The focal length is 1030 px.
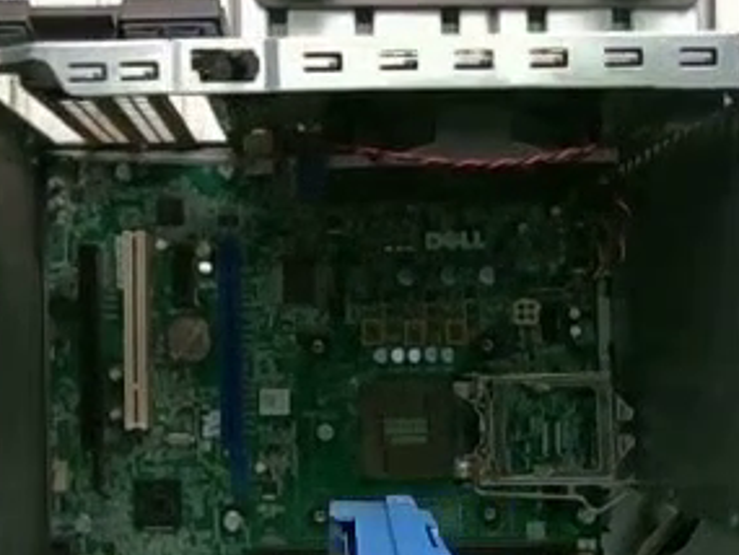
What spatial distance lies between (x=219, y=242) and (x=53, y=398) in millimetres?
101

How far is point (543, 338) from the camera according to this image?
0.457 meters

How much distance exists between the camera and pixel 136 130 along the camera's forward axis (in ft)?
1.385

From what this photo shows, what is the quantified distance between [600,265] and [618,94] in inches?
6.13

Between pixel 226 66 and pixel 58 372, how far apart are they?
204mm

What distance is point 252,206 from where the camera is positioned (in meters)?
0.457

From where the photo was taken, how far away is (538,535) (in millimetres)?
452

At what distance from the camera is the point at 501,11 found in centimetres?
48.2

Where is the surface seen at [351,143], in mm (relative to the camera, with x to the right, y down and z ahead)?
(-6, -41, 319)

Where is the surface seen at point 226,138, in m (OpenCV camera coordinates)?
(-0.061, -0.058, 0.437)

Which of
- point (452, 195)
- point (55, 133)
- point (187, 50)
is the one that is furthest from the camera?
point (452, 195)

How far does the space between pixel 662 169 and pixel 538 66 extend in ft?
0.373

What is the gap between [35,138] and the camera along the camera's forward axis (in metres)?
0.431

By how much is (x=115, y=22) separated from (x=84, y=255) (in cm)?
14.8

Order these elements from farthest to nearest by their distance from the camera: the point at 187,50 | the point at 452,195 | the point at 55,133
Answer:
1. the point at 452,195
2. the point at 55,133
3. the point at 187,50

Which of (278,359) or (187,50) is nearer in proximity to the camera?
(187,50)

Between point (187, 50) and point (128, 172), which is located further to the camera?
point (128, 172)

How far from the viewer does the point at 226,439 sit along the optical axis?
448mm

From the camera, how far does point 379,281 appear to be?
45.8cm

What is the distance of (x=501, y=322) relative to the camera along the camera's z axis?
1.501 feet

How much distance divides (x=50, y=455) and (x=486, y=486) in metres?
0.194

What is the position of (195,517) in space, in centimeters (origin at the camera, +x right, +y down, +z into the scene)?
(-7.7, 10.7, 44.8)

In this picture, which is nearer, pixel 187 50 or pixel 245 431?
pixel 187 50
